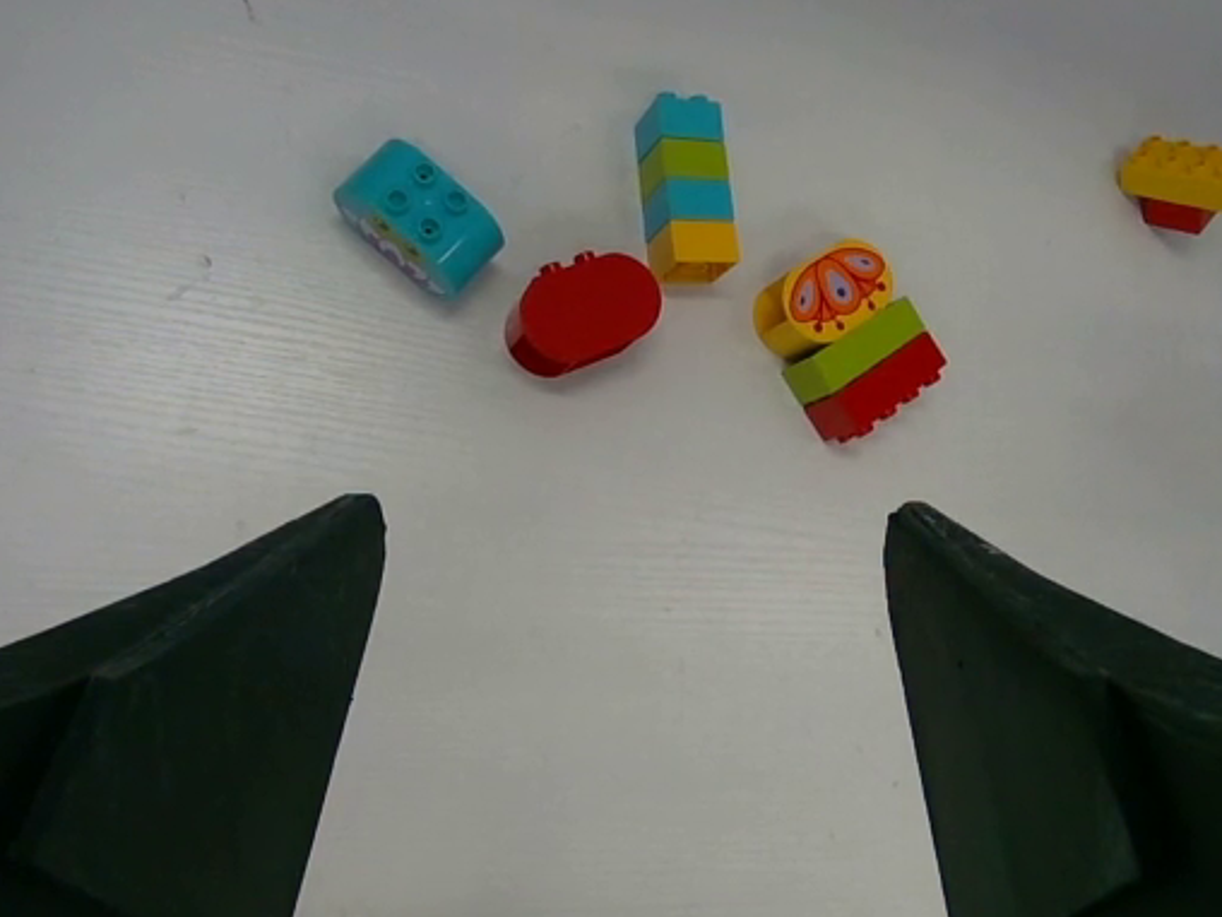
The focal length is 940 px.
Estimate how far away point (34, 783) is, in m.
0.069
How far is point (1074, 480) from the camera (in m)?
0.500
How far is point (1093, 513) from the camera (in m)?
0.500
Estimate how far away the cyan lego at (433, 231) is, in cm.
35.4
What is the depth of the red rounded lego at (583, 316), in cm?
39.3
